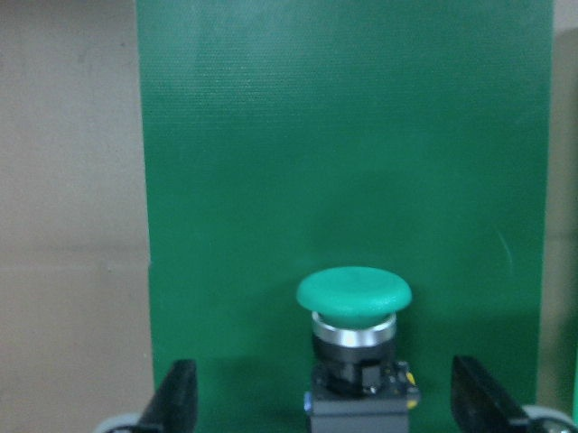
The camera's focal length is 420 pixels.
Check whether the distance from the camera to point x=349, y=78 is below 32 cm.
yes

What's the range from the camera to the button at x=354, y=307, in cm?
Roughly 14.3 cm from the viewpoint.

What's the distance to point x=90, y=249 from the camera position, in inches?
Roughly 9.2 in from the viewpoint.

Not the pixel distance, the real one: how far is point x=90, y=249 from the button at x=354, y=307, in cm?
About 16.3 cm.

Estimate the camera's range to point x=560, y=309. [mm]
The depth is 226 mm.

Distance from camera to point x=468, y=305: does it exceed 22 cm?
no

